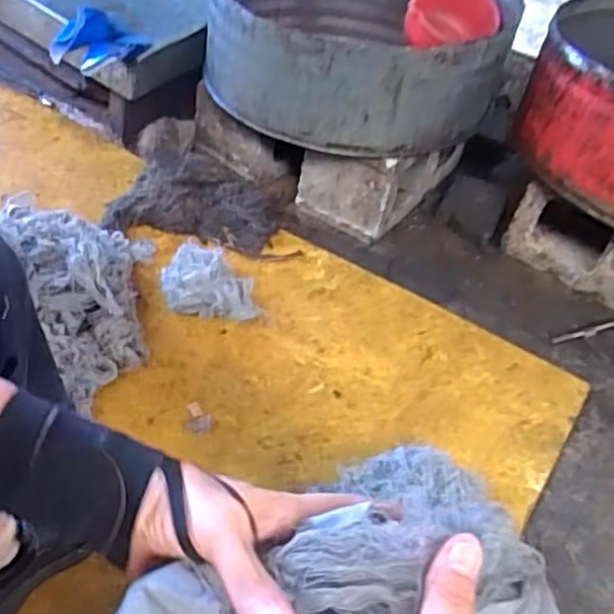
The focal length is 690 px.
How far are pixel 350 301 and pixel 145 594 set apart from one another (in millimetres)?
918

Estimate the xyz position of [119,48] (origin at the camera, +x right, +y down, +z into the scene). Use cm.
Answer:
(-34.7, -48.0, 124.0)

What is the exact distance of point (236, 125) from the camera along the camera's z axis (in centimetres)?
131.8

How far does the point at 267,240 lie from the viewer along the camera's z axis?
1.26 meters

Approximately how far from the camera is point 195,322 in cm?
111.0

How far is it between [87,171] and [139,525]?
115.5cm

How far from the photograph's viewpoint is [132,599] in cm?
29.1

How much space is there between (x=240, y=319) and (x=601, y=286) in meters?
0.63

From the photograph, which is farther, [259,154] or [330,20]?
[330,20]

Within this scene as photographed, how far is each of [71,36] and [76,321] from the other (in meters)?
0.61

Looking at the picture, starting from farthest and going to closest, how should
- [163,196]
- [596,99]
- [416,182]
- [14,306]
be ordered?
[416,182], [163,196], [596,99], [14,306]

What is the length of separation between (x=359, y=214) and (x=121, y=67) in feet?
1.71

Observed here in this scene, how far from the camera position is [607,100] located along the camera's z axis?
1.08 meters

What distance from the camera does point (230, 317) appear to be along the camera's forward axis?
111.9 cm

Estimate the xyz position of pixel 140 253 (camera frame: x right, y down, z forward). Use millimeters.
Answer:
(-293, -94, 1188)

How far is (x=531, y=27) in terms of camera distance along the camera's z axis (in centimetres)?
213.1

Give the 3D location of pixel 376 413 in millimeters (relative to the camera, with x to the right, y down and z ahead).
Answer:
(98, 156, 1045)

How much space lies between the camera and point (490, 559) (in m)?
0.33

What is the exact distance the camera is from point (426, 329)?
1.16 metres

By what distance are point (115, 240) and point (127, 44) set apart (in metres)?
0.38

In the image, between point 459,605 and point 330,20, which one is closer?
point 459,605

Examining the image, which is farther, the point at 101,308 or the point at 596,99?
the point at 596,99

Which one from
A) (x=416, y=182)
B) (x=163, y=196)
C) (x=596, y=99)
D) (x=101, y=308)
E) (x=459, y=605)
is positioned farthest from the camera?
(x=416, y=182)
